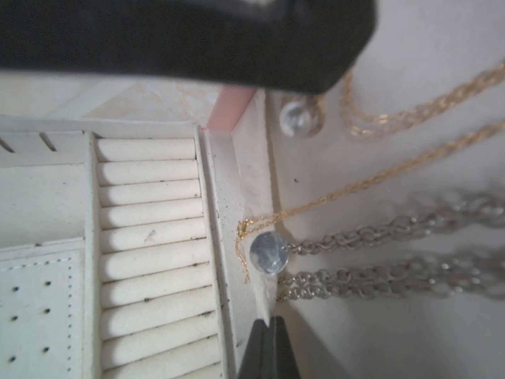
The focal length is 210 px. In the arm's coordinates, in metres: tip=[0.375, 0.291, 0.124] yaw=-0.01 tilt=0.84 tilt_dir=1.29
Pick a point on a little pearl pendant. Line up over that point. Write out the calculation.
Little pearl pendant: pixel (268, 248)
Going straight down, the gripper lands at: (251, 313)
Gap right in the picture ≈ -0.002 m
Gap up in the picture ≈ 0.029 m
Picture right, in the arm's axes = (cos(yaw), sin(yaw)) = (cos(-0.01), sin(-0.01)) = (1.000, -0.010)
Picture up, in the arm's axes = (-sin(yaw), cos(yaw)) = (0.010, 1.000)
Move = gap right · picture right + gap up · picture up = -0.002 · (1.000, -0.010) + 0.029 · (0.010, 1.000) = (-0.002, 0.029) m
Target = tip + move = (0.375, 0.291) + (-0.002, 0.029) = (0.373, 0.320) m
Length of the move = √((-0.002)² + 0.029²) = 0.029 m
Lined up before moving (within 0.02 m)? 0.029 ≥ 0.02, so no
